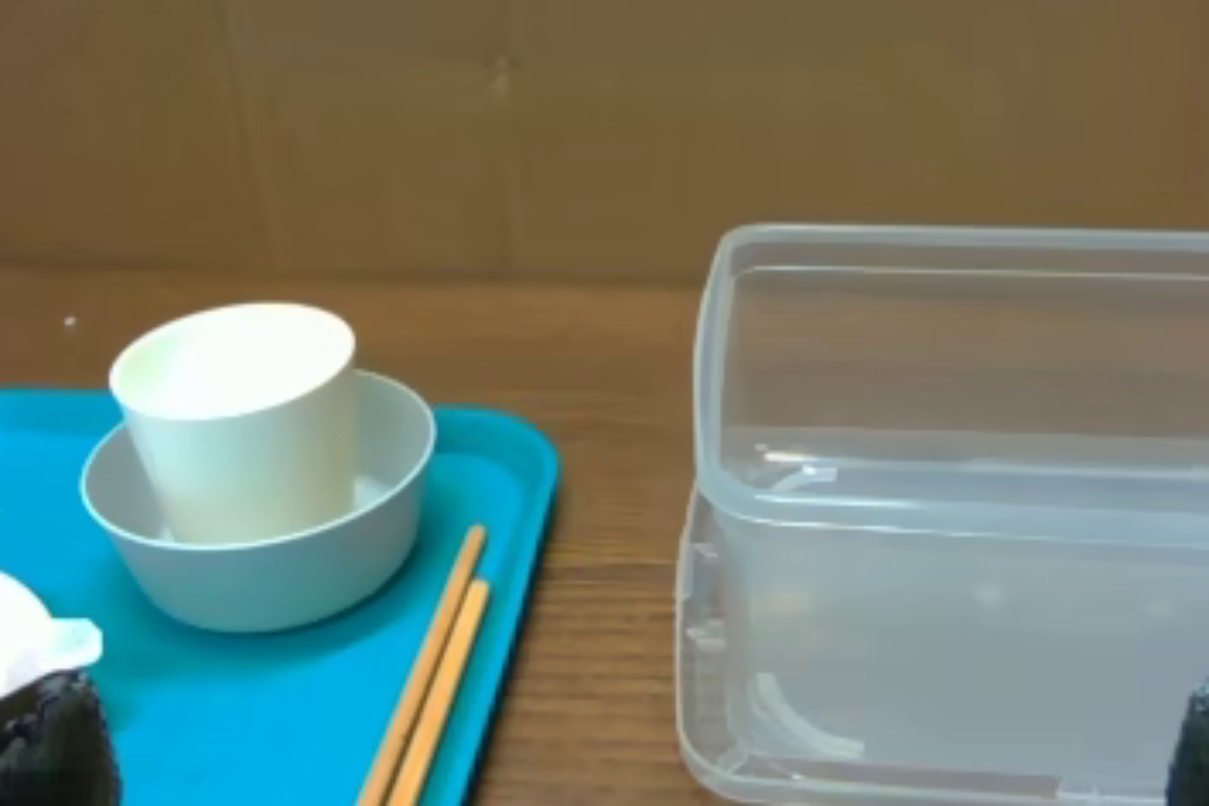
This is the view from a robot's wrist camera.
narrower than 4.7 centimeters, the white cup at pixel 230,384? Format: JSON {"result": false}
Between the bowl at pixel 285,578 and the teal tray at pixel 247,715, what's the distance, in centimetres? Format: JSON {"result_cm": 4.2}
